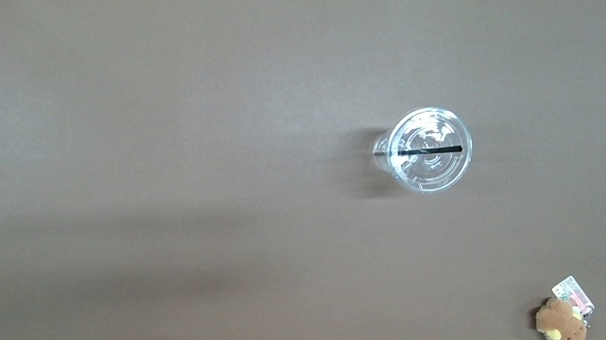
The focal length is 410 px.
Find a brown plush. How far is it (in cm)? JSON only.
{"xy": [560, 322], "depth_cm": 63.1}
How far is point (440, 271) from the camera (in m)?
0.641
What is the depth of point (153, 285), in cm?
64.9
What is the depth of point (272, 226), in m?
0.629
